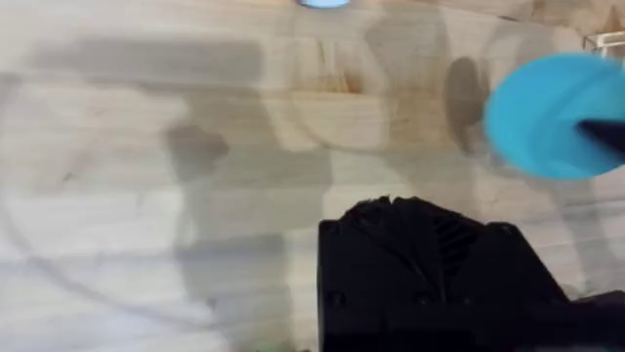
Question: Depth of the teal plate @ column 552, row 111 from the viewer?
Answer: 299 mm.

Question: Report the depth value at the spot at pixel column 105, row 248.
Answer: 292 mm.

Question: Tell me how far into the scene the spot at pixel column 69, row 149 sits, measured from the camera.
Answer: 267 mm.

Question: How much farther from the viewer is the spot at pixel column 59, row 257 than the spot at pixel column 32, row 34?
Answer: 39 mm.

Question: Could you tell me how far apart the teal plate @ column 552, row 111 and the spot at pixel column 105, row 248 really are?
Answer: 389 mm.

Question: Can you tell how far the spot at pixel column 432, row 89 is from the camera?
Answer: 373 mm.

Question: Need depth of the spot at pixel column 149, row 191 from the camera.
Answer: 295 mm.

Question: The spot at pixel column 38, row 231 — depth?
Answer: 272 mm.

